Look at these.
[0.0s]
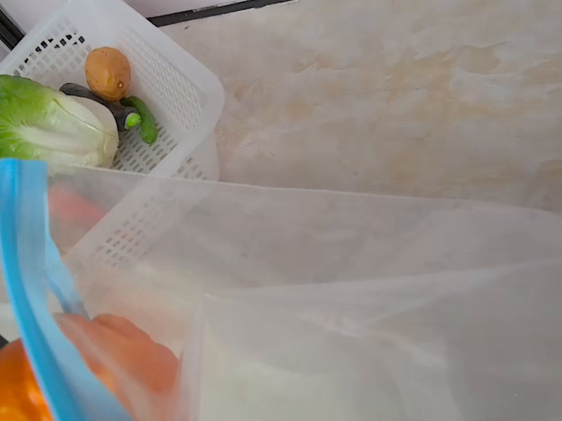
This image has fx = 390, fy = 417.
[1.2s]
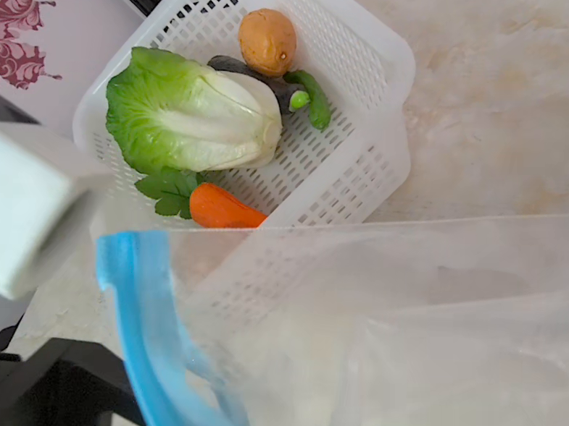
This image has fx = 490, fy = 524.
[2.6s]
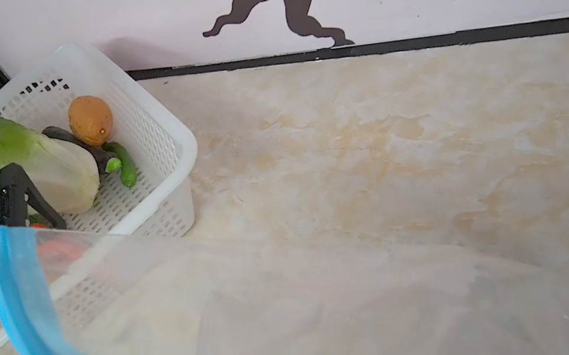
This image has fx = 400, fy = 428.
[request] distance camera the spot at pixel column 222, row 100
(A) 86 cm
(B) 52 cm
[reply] B
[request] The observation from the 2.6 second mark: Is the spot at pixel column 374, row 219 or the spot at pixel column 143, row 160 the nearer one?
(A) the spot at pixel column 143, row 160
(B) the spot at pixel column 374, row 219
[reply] B
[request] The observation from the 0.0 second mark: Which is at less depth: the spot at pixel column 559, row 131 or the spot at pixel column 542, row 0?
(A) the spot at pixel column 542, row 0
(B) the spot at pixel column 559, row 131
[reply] B
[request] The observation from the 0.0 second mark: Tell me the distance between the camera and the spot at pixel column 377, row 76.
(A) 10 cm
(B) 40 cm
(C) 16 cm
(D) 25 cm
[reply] B
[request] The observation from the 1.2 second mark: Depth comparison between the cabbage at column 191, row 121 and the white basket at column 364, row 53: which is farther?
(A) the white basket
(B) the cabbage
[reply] B
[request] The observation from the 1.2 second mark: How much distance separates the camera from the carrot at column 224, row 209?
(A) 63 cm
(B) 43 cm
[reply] B
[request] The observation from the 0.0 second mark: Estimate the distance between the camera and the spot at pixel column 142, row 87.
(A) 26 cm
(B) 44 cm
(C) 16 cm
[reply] B
